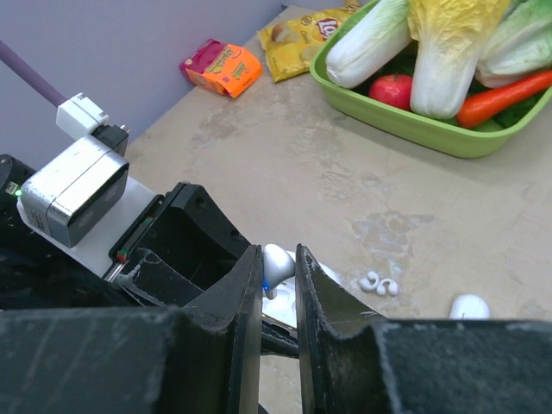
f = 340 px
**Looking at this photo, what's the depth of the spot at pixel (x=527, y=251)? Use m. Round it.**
around 0.43 m

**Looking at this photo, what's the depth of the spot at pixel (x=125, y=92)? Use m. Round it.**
around 0.69 m

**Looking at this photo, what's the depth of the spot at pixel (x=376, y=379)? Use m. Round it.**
around 0.03 m

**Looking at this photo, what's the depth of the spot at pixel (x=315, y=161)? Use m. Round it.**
around 0.58 m

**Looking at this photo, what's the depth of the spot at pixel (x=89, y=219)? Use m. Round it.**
around 0.16 m

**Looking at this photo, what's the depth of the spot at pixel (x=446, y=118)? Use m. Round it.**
around 0.48 m

